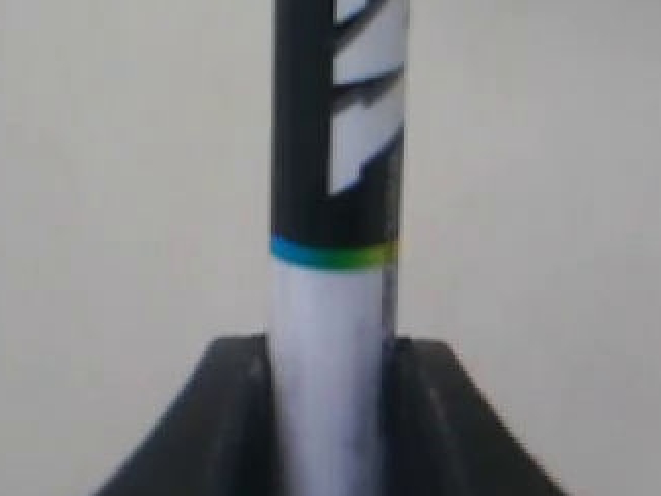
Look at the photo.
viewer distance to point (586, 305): 0.184 m
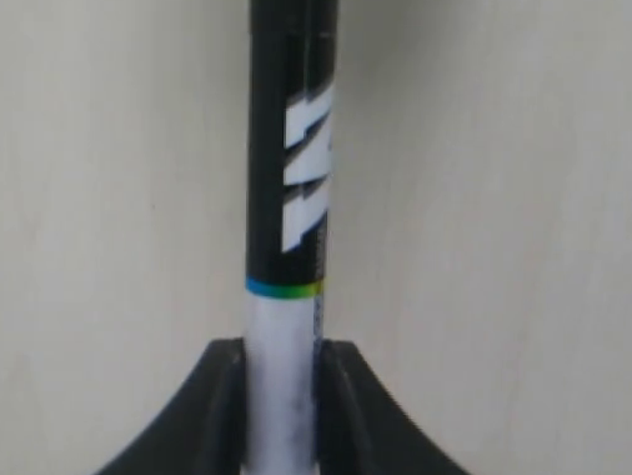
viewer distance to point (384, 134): 0.144 m
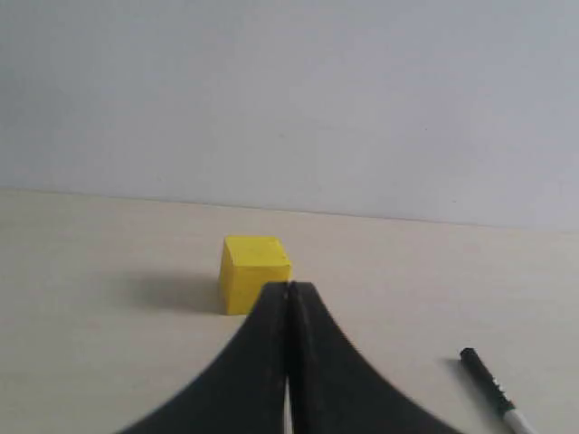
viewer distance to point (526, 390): 0.418 m
